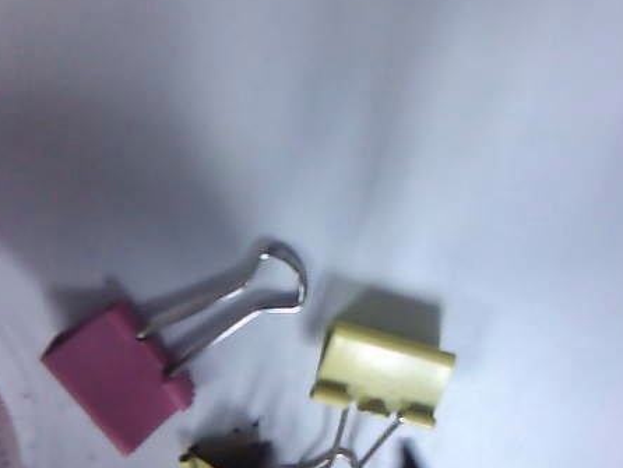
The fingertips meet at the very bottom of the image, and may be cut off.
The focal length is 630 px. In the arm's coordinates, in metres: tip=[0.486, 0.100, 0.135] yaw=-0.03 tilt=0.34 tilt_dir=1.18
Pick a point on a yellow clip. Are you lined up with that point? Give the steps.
Yellow clip: at (383, 373)
Spot straight below the gripper: (339, 354)
Error right in the picture ≈ 0.008 m
Error up in the picture ≈ -0.005 m
Picture right, in the arm's axes = (cos(yaw), sin(yaw)) = (cos(-0.03), sin(-0.03)) = (1.000, -0.030)
Picture up, in the arm's axes = (-sin(yaw), cos(yaw)) = (0.030, 1.000)
Move = error right × picture right + error up × picture up = 0.008 × (1.000, -0.030) + (-0.005) × (0.030, 1.000) = (0.008, -0.005) m
New position = tip + move = (0.486, 0.100) + (0.008, -0.005) = (0.494, 0.095) m
Distance to move = √(0.008² + (-0.005)²) = 0.009 m
Lined up (within 0.02 m)? 0.009 < 0.02, so yes
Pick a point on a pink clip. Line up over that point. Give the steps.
Pink clip: at (120, 376)
Spot straight below the gripper: (339, 354)
Error right in the picture ≈ -0.043 m
Error up in the picture ≈ -0.005 m
Picture right, in the arm's axes = (cos(yaw), sin(yaw)) = (cos(-0.03), sin(-0.03)) = (1.000, -0.030)
Picture up, in the arm's axes = (-sin(yaw), cos(yaw)) = (0.030, 1.000)
Move = error right × picture right + error up × picture up = -0.043 × (1.000, -0.030) + (-0.005) × (0.030, 1.000) = (-0.043, -0.004) m
New position = tip + move = (0.486, 0.100) + (-0.043, -0.004) = (0.443, 0.096) m
Distance to move = √((-0.043)² + (-0.004)²) = 0.043 m
Lined up already (within 0.02 m)? 0.043 ≥ 0.02, so no
